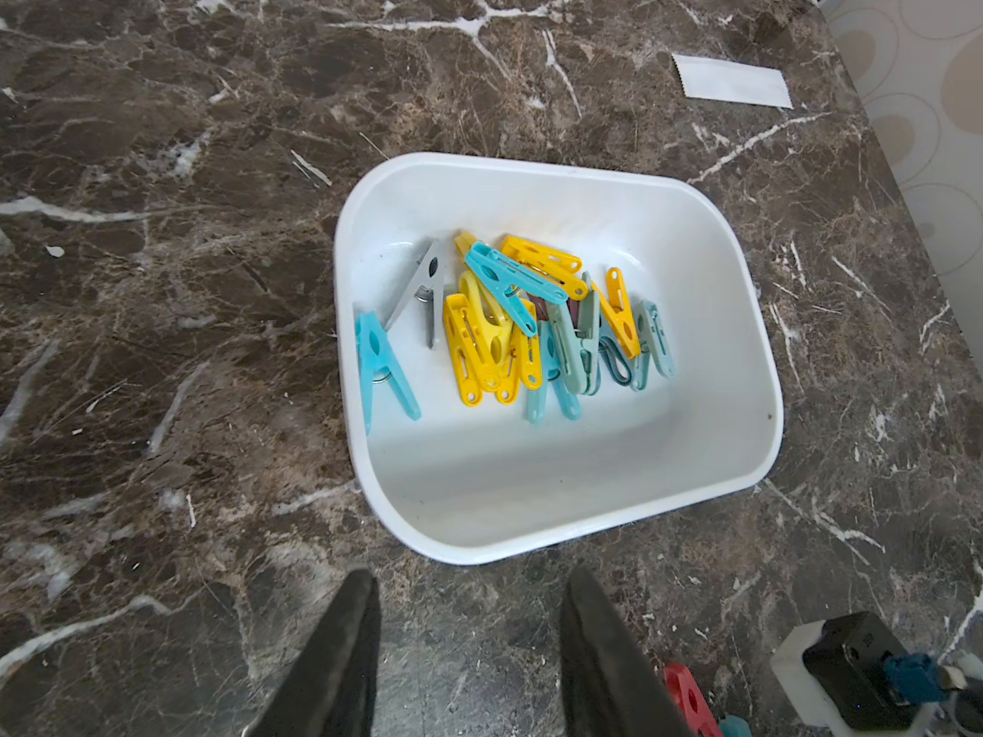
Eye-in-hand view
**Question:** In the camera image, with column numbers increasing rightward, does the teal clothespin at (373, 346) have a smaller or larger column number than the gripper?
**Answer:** smaller

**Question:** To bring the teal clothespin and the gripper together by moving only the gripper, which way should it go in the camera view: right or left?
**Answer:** left

